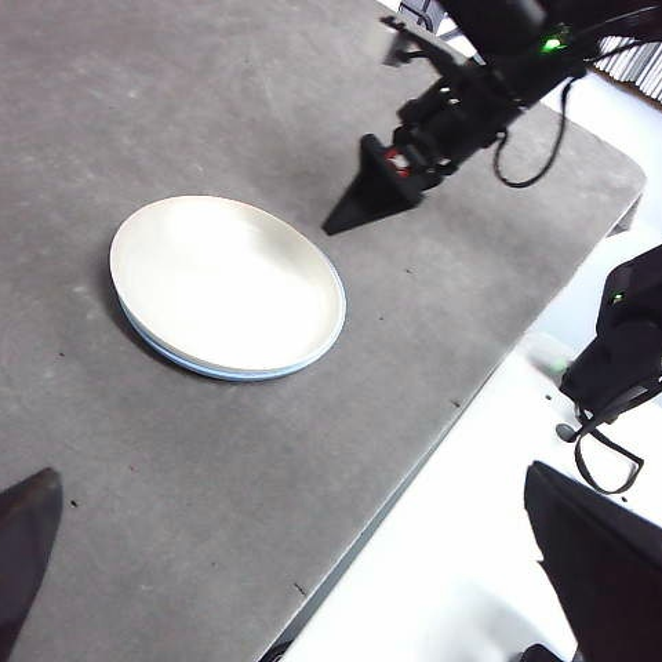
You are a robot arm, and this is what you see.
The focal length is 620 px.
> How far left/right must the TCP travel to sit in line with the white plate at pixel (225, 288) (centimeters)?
left by 6.3 centimeters
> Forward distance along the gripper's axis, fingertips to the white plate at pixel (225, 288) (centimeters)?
42.3 centimeters
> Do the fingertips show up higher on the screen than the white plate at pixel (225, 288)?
no
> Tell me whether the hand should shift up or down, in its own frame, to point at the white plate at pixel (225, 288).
down
